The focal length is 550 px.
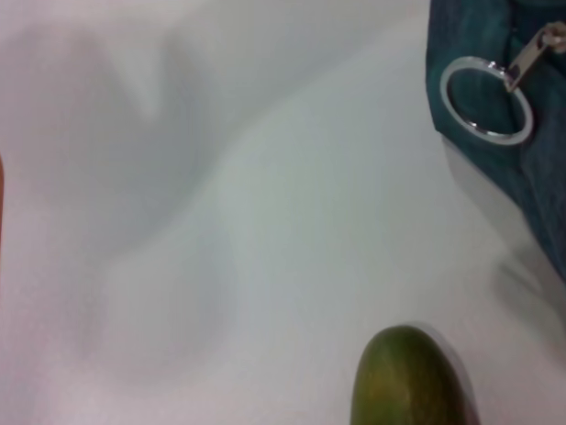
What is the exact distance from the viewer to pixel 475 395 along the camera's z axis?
203 millimetres

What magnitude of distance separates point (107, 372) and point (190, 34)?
0.162 metres

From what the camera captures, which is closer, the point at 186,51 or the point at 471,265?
the point at 471,265

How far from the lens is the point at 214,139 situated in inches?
10.07

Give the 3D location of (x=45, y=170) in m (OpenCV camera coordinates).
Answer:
(-0.111, -0.020, 0.265)

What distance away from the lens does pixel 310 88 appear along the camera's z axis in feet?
0.846

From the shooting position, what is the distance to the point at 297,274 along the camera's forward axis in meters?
0.229

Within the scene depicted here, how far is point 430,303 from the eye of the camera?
216 millimetres

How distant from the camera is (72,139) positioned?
26.8cm

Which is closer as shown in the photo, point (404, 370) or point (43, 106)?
point (404, 370)

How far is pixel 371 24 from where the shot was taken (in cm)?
26.5

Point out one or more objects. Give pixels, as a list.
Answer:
- ring [486, 98]

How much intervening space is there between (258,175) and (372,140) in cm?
5.3

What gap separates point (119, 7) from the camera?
28.7 centimetres

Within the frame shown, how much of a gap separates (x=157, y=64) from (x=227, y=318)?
0.426 ft

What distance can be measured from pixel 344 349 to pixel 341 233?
47 millimetres

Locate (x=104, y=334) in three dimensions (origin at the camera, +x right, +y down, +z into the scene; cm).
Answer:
(-7.5, 5.1, 23.6)

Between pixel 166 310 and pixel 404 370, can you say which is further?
pixel 166 310
